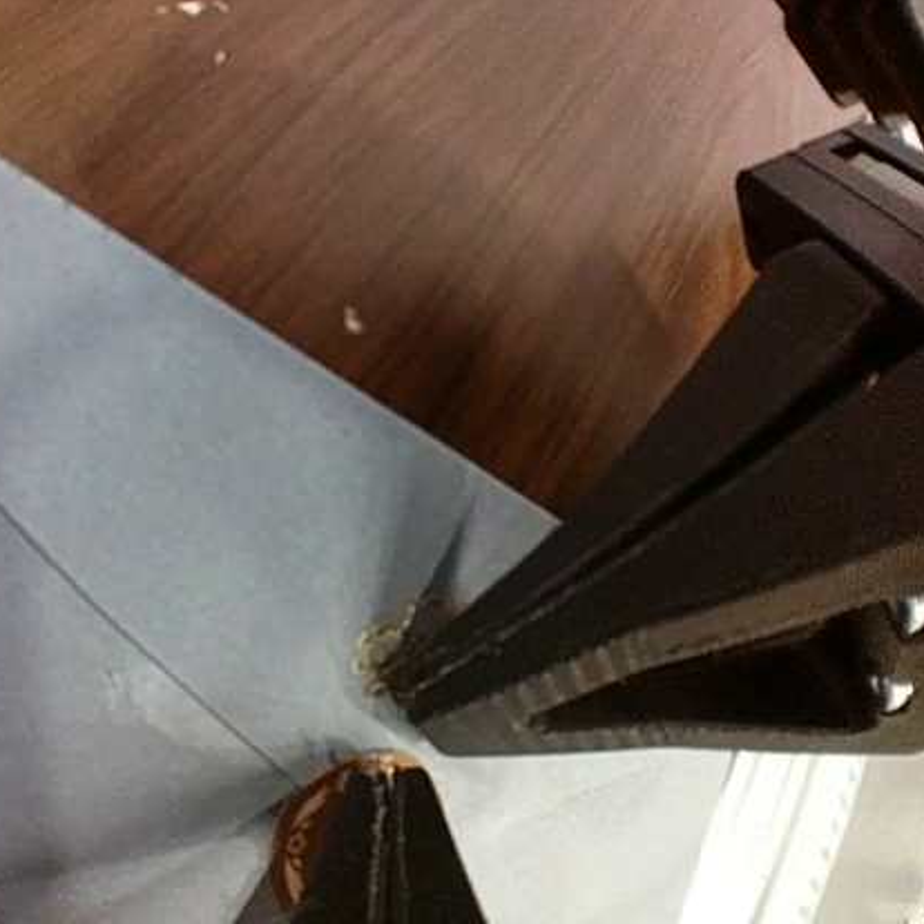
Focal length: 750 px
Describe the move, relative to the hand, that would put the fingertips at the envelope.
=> left: 39 millimetres; up: 43 millimetres; back: 2 millimetres
